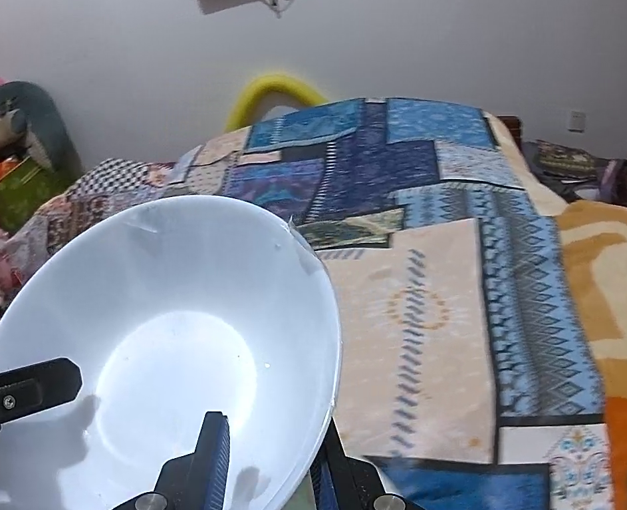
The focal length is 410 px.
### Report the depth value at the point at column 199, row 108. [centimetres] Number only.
153.9

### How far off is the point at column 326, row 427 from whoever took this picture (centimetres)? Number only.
9.2

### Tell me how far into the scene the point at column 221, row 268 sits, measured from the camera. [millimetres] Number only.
163

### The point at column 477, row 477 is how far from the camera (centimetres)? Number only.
21.8

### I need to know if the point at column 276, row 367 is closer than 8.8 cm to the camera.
No

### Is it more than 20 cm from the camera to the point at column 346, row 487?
No

